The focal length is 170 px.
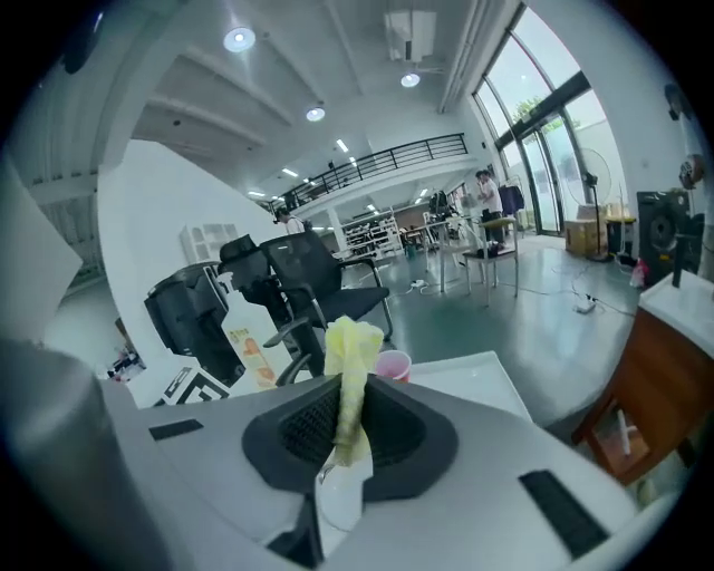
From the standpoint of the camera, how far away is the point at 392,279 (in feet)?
9.554

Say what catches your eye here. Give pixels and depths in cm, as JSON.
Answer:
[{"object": "cloth", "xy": [355, 346], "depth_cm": 9.4}]

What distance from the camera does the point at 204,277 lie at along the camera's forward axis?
112.2cm

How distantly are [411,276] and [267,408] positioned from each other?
112.94 inches

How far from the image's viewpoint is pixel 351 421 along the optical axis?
3.41 inches

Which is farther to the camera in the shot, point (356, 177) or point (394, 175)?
point (356, 177)

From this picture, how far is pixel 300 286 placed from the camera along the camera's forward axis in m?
0.761

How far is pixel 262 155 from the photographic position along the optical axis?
458.6 cm

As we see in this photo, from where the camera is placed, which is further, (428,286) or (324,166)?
(324,166)

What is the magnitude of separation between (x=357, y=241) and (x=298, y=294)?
5.332 meters

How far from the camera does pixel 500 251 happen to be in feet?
3.760

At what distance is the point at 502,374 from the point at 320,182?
6.911m

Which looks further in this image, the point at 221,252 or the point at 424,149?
the point at 424,149

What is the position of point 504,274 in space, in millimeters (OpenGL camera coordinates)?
(1797, 205, -1668)

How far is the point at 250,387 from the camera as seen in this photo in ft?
1.333

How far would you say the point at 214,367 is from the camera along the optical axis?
3.405 ft

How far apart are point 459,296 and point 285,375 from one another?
1782 mm

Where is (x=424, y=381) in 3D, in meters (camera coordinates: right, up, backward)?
(0.130, -0.177, -0.294)
